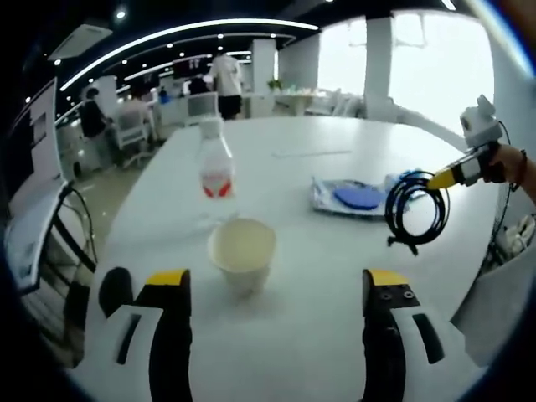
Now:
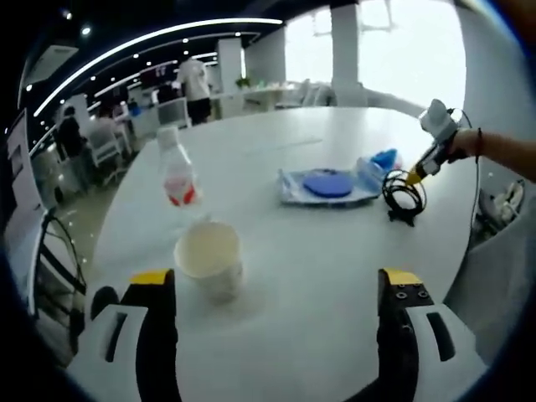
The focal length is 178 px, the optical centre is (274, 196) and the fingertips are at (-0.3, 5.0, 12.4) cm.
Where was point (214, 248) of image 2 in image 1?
[250, 244]
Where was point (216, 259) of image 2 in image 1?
[252, 255]
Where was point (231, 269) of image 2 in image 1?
[265, 266]
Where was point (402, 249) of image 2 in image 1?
[420, 268]
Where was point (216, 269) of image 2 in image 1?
[252, 265]
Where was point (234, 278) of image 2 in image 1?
[262, 276]
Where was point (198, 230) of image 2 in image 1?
[235, 224]
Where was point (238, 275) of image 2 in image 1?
[266, 274]
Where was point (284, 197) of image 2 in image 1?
[315, 204]
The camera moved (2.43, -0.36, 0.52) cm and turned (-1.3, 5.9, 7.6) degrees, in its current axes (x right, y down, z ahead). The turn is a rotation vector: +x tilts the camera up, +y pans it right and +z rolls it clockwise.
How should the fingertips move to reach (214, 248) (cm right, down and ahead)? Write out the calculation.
Same point in image 1: (250, 244)
Lens distortion: too large to triangulate
Estimated depth: about 17.4 cm
Right of the camera: about -6.3 cm
Down from the camera: about 5.5 cm
Offset = (right, down, depth) - fingertips = (-6.3, 5.5, 17.4) - (-0.3, 5.0, 12.4) = (-6.0, 0.5, 5.0) cm
Between the fingers? no
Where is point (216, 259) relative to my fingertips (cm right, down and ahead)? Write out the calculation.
Same point in image 1: (252, 255)
Lens distortion: too large to triangulate
Estimated depth: about 16.1 cm
Right of the camera: about -5.7 cm
Down from the camera: about 6.2 cm
Offset = (right, down, depth) - fingertips = (-5.7, 6.2, 16.1) - (-0.3, 5.0, 12.4) = (-5.4, 1.2, 3.7) cm
Between the fingers? no
